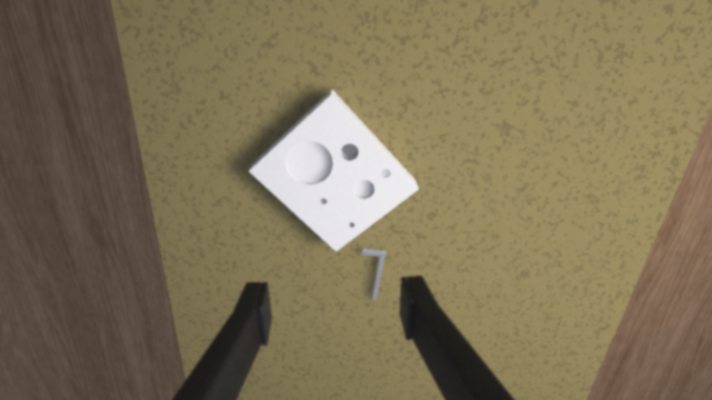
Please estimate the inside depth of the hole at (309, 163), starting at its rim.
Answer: 0.7 cm
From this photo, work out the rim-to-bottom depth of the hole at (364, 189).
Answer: 0.7 cm
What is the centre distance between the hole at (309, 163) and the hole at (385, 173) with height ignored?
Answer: 7.8 cm
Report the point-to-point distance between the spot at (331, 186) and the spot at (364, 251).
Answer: 10.0 cm
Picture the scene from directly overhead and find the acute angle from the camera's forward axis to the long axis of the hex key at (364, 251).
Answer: 9°
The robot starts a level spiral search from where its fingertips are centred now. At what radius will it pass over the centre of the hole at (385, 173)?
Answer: 5.8 cm
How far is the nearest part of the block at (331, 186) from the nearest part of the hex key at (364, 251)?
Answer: 2.7 cm
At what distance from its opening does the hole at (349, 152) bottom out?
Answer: 1.7 cm
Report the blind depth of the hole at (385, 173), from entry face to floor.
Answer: 0.3 cm
